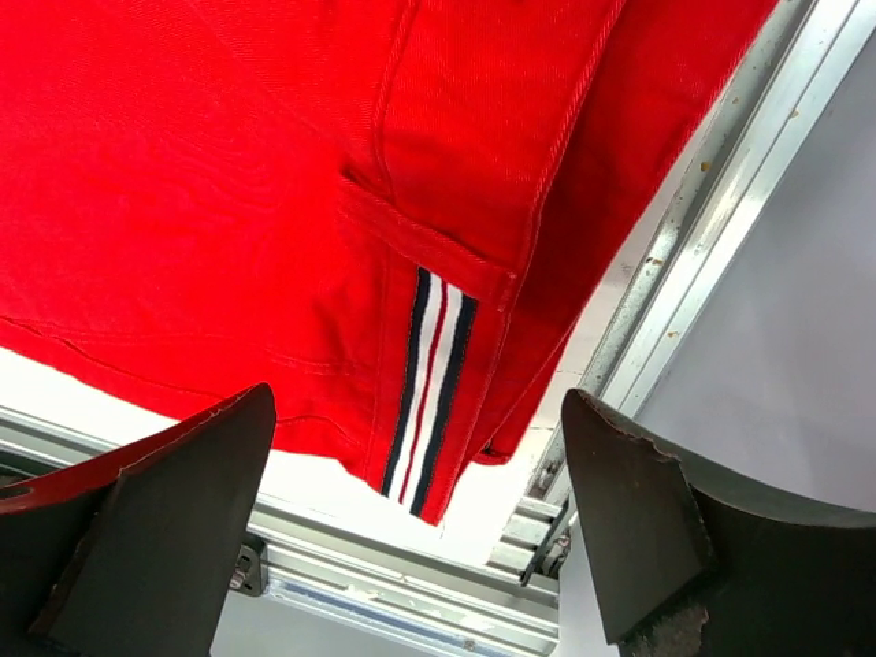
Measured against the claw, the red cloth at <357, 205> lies left.
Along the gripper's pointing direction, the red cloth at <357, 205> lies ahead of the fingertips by 1.3 inches.
